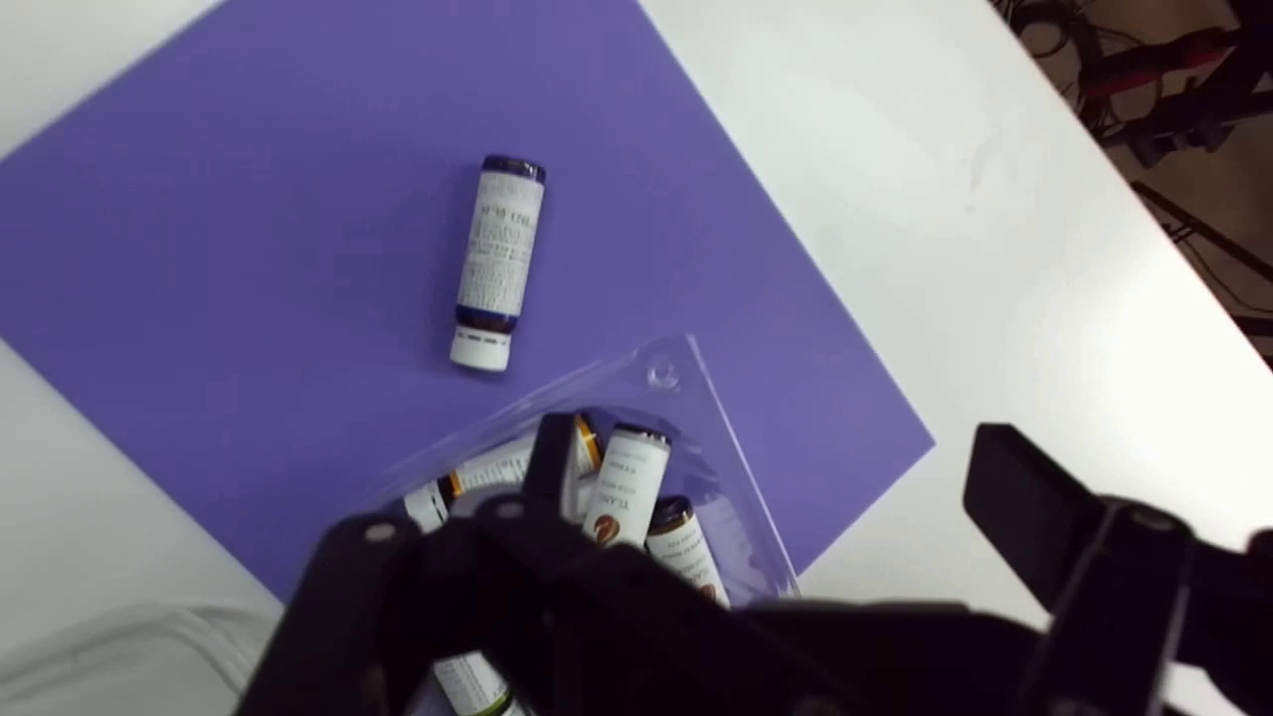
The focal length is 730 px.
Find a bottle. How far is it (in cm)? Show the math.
Pixel: (510, 185)
Endpoints: (478, 368), (516, 159)
Size in the image = sqrt((516 - 478)**2 + (368 - 159)**2) = 212 px
Actual size ~ 7.8 cm
Distance = focal length * actual size / size in the image = 730 * 7.8 / 212 = 26.9 cm
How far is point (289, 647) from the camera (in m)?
0.09
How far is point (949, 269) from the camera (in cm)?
34.6
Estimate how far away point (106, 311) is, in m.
0.26
